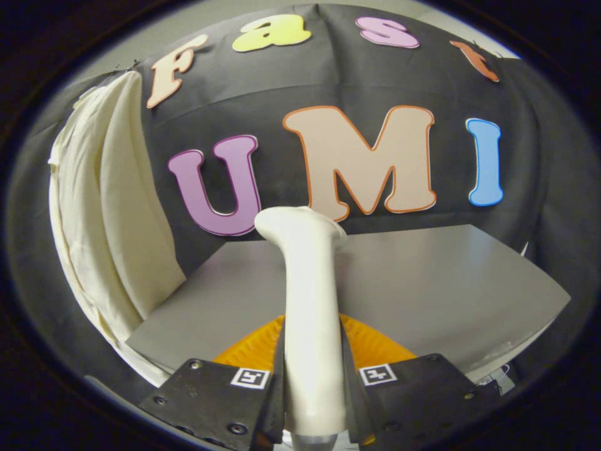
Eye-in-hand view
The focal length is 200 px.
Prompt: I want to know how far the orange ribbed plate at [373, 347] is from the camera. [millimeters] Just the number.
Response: 87

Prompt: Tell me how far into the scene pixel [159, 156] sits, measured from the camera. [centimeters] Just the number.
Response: 47.0

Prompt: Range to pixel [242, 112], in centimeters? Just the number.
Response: 40.8

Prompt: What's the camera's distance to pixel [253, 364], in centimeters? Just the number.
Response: 7.7

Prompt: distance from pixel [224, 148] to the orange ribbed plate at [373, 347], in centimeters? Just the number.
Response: 51.5

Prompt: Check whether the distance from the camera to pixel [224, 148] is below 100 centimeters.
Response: yes

